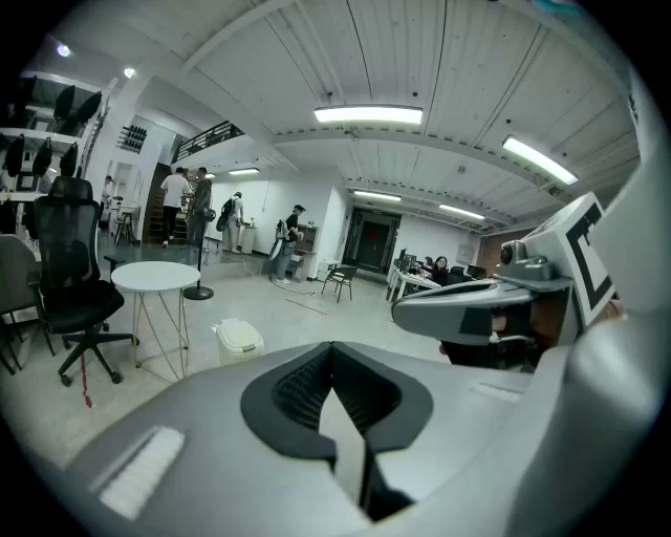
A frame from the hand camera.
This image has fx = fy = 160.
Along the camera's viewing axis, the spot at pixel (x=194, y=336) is three feet out.
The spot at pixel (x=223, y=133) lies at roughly ten feet from the camera.
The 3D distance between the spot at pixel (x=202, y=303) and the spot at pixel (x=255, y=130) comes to nine feet.
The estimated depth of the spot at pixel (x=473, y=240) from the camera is fourteen feet.
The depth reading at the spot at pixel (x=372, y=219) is sixteen feet.
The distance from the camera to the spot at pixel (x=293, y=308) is seven feet.
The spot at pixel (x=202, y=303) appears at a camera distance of five feet.
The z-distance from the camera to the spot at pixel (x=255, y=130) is seven feet.
